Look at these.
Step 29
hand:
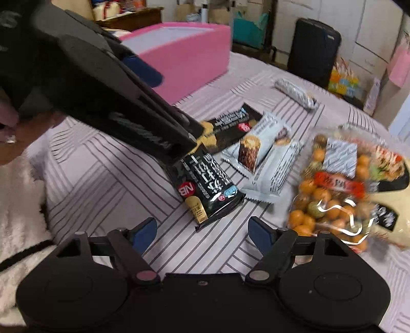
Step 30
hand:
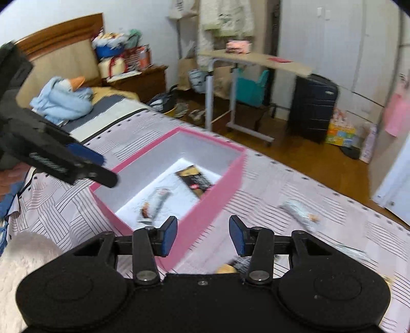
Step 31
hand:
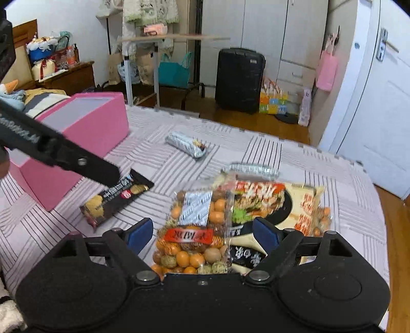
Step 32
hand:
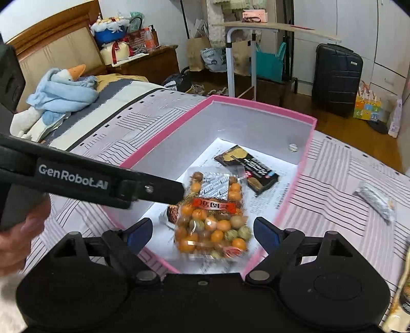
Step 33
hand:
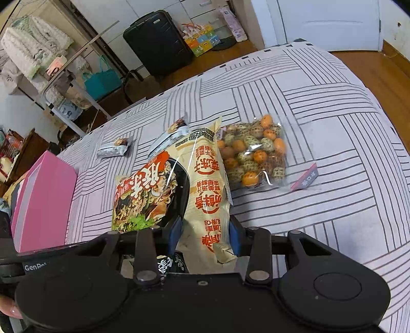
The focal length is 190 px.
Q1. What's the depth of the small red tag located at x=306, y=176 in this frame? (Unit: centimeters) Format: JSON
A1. {"value_cm": 17.6}

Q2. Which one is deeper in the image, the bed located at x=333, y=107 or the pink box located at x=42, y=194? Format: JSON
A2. {"value": "pink box"}

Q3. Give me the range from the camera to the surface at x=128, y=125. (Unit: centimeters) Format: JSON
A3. {"value_cm": 39.0}

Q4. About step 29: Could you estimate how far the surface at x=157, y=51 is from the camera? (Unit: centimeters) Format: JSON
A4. {"value_cm": 21.3}

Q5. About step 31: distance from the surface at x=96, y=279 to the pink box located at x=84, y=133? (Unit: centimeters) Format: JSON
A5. {"value_cm": 34.3}

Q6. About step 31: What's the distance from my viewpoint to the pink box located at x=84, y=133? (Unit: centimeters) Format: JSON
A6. {"value_cm": 30.9}

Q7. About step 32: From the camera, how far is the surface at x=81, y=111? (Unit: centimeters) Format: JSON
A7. {"value_cm": 69.8}

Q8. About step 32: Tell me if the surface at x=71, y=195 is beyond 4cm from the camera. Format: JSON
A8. {"value": true}

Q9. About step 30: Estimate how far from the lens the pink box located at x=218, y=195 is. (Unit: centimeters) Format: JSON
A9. {"value_cm": 36.3}

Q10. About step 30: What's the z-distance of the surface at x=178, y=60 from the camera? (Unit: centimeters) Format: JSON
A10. {"value_cm": 165.8}

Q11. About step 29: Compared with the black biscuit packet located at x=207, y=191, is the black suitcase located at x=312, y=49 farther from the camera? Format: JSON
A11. {"value": true}

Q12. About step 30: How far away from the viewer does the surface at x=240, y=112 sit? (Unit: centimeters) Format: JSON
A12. {"value_cm": 157.9}

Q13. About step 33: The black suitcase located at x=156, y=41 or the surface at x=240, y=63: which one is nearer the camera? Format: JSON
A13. {"value": "surface at x=240, y=63"}

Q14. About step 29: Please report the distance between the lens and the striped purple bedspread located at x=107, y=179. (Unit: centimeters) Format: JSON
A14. {"value_cm": 22.0}

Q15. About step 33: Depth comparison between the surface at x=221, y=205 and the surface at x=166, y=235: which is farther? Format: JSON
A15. {"value": "surface at x=221, y=205"}

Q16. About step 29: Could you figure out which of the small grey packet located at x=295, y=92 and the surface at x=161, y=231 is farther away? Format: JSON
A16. {"value": "small grey packet located at x=295, y=92"}

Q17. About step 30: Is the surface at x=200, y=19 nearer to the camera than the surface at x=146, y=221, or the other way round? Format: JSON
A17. {"value": "surface at x=146, y=221"}

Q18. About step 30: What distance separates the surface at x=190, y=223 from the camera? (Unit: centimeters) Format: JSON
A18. {"value_cm": 30.9}

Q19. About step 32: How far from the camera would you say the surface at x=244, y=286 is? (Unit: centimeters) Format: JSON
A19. {"value_cm": 5.2}

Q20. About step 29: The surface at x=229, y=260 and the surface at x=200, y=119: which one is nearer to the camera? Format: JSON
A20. {"value": "surface at x=229, y=260"}

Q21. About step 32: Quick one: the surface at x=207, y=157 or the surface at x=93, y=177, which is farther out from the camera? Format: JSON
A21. {"value": "surface at x=207, y=157"}

